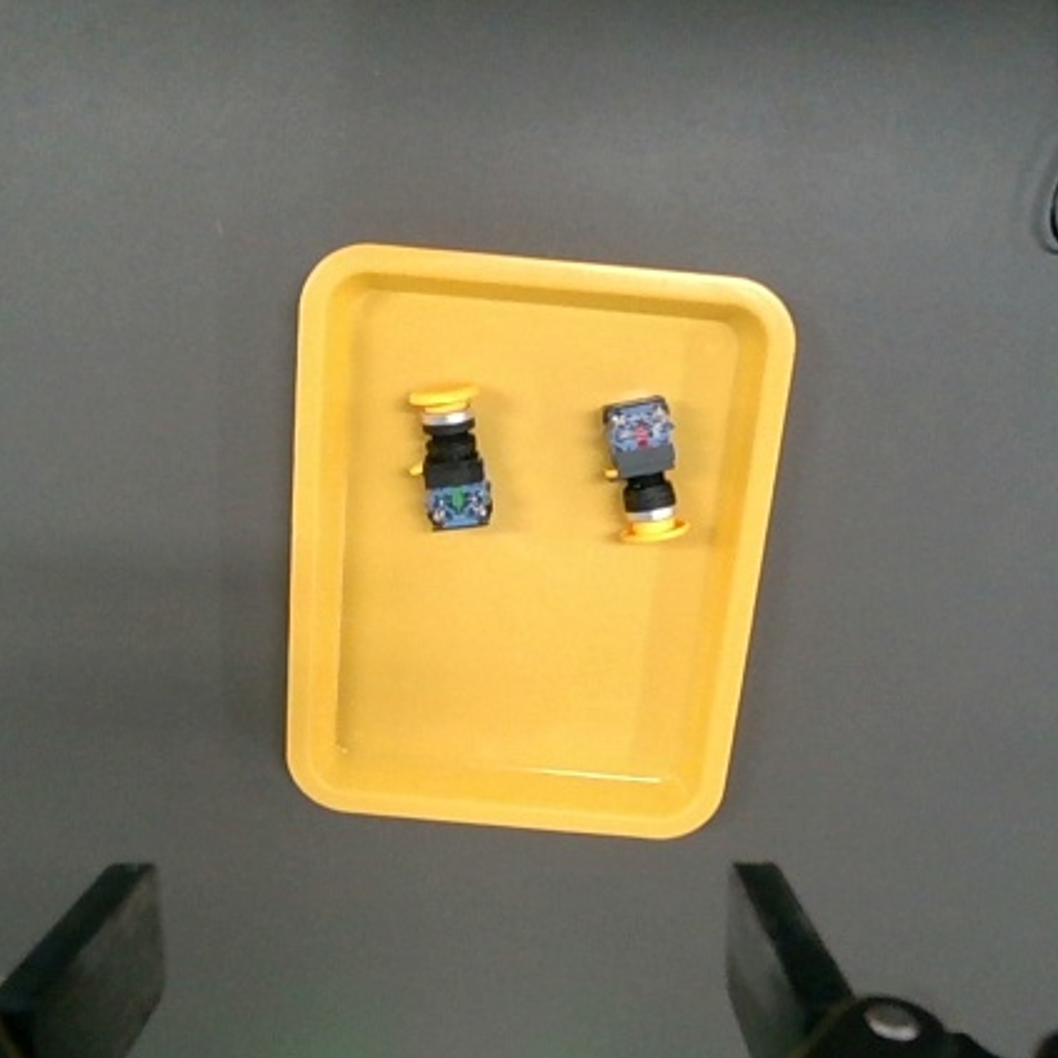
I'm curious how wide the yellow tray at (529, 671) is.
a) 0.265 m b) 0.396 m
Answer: a
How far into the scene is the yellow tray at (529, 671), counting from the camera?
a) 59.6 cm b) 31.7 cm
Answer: a
